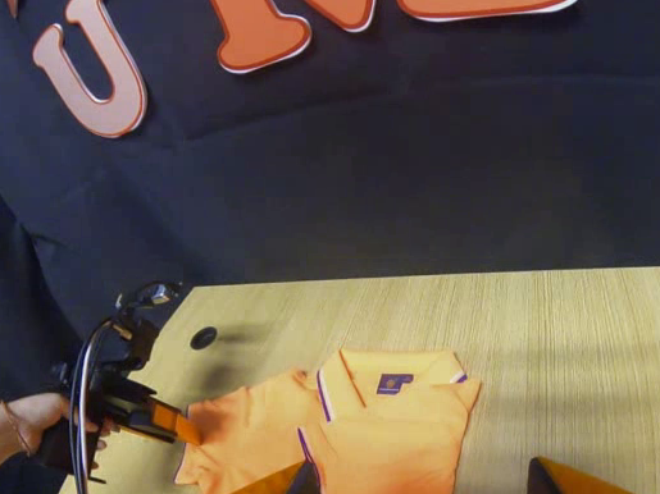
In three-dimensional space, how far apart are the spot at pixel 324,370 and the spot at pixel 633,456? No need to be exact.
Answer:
Around 38 cm.
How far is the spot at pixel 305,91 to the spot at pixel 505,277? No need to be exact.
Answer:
Around 38 cm.
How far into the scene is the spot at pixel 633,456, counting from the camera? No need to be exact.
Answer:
Around 25 cm.
